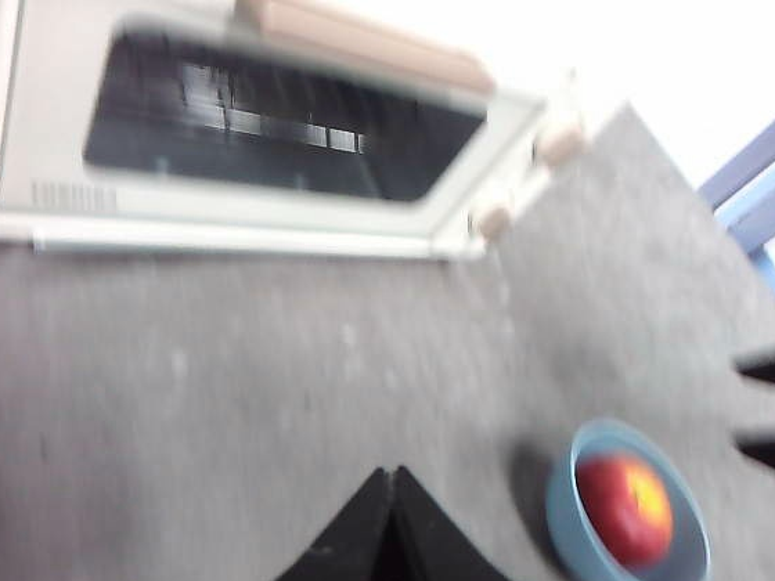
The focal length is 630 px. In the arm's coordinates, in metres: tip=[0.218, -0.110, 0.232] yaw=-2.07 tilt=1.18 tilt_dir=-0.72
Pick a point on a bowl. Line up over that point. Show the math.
Bowl: pixel (569, 526)
Going straight down, the gripper lands: below the image
Offset right in the image ≈ 0.224 m
Offset up in the image ≈ 0.128 m
Image right, in the arm's axes = (cos(yaw), sin(yaw)) = (cos(-2.07), sin(-2.07)) = (-0.479, -0.878)
Image up, in the arm's axes = (-sin(yaw), cos(yaw)) = (0.878, -0.479)
Move = offset right × image right + offset up × image up = 0.224 × (-0.479, -0.878) + 0.128 × (0.878, -0.479) = (0.005, -0.258) m
Target = tip + move = (0.218, -0.110) + (0.005, -0.258) = (0.223, -0.368) m
Distance to move = √(0.005² + (-0.258)²) = 0.258 m
Lined up already (within 0.02 m)? 0.258 ≥ 0.02, so no
